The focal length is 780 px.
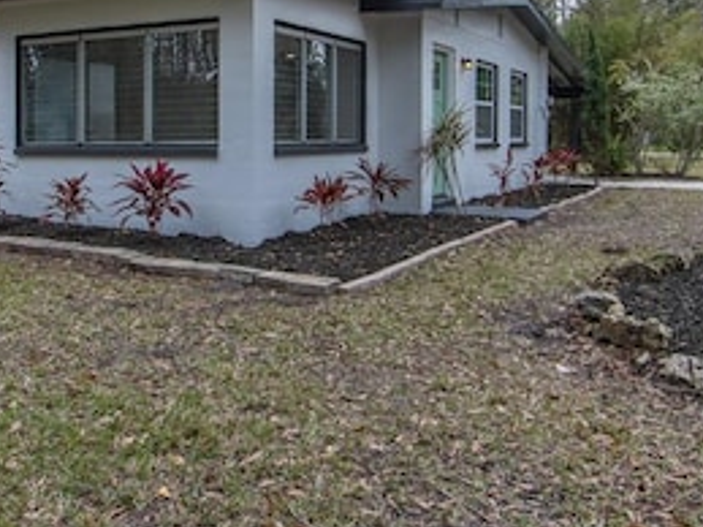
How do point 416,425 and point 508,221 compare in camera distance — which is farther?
point 508,221

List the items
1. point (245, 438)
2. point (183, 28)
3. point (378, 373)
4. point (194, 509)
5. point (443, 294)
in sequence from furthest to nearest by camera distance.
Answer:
point (183, 28)
point (443, 294)
point (378, 373)
point (245, 438)
point (194, 509)

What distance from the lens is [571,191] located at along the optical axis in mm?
13324

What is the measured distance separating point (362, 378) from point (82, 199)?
16.7ft

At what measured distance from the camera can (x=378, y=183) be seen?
9.03m

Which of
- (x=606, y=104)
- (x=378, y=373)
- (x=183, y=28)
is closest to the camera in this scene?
(x=378, y=373)

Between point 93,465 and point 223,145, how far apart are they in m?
4.65

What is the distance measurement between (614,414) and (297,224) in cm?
473

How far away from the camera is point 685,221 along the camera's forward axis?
981cm

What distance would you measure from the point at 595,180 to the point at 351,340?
12.4 metres

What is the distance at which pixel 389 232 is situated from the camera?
8.16 metres

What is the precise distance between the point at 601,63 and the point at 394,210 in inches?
352

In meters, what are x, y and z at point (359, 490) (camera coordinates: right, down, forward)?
(0.02, 0.78, 2.87)

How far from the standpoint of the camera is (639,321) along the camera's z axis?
4.54 metres

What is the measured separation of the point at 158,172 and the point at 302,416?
4305 millimetres

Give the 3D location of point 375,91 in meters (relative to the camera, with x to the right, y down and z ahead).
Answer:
(0.28, -2.12, 9.27)

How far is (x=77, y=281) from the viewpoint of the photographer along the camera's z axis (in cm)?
597

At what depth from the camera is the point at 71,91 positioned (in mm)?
8050

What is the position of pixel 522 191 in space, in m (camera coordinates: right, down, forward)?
(2.77, -1.23, 12.84)

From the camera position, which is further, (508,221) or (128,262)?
(508,221)

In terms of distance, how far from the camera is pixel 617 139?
54.6 ft

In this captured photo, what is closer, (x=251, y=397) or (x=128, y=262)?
(x=251, y=397)

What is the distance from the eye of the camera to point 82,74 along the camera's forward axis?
794cm
